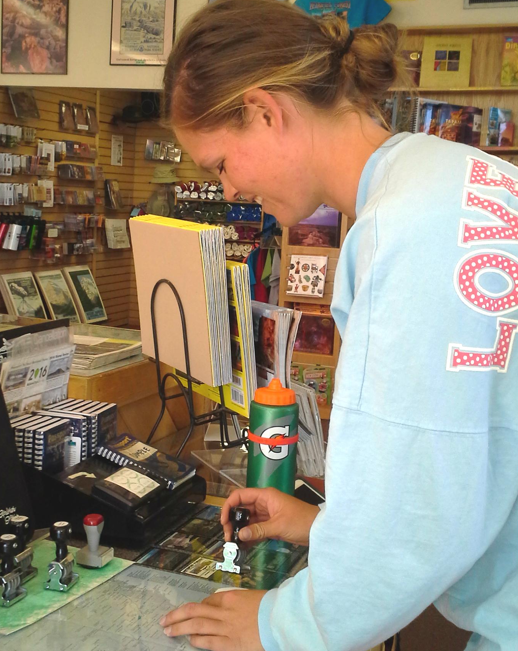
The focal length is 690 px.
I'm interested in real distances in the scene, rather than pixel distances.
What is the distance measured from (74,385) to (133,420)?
259 mm

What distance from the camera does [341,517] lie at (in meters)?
0.73

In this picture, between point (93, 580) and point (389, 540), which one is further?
point (93, 580)

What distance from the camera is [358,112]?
100cm

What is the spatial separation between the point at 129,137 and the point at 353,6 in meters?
4.75

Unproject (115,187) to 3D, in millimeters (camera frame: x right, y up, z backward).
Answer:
(-1672, 1614, -8028)

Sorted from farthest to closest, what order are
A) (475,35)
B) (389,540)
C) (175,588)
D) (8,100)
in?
(8,100), (475,35), (175,588), (389,540)

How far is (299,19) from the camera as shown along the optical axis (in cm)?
103

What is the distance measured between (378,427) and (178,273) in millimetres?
898

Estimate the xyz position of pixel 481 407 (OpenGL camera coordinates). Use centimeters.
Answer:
(23, -8, -71)

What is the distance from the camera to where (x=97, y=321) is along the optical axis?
7.57 meters

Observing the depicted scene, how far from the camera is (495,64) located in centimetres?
477

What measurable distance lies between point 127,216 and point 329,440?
817cm

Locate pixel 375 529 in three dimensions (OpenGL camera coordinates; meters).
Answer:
(0.12, -0.21, -0.72)

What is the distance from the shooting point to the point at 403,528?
717 millimetres

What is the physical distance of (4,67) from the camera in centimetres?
548

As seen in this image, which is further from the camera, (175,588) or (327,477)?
(175,588)

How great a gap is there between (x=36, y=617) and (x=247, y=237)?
19.9ft

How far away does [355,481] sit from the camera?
2.35 feet

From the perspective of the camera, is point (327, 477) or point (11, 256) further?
point (11, 256)

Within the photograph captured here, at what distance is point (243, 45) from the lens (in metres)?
0.97

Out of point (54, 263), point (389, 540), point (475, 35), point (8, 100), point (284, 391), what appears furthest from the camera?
point (54, 263)

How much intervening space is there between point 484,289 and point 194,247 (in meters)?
0.83
